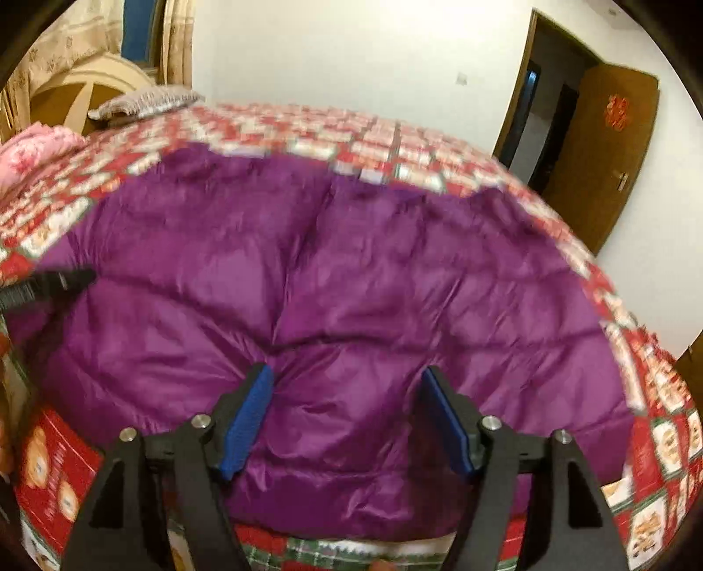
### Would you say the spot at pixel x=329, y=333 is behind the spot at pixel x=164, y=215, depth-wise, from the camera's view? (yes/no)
No.

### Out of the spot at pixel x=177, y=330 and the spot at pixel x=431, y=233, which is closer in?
spot at pixel x=177, y=330

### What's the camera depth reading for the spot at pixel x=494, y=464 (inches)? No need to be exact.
2

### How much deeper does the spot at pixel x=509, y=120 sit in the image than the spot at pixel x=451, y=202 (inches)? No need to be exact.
49

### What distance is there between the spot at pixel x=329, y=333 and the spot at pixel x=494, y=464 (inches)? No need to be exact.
4

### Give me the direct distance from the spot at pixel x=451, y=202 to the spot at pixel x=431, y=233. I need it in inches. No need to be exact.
3

